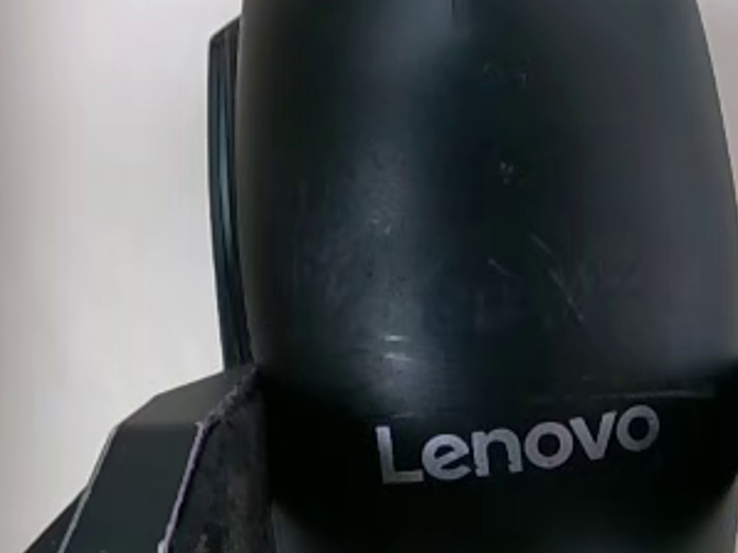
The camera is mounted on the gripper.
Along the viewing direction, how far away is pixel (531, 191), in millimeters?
~89 millimeters

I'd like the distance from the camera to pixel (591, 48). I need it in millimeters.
~96 millimeters

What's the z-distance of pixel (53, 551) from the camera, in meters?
~0.063 meters

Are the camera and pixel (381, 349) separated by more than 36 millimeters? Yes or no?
yes

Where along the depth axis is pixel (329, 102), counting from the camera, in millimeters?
~98 millimeters

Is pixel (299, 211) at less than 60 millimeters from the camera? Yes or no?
no

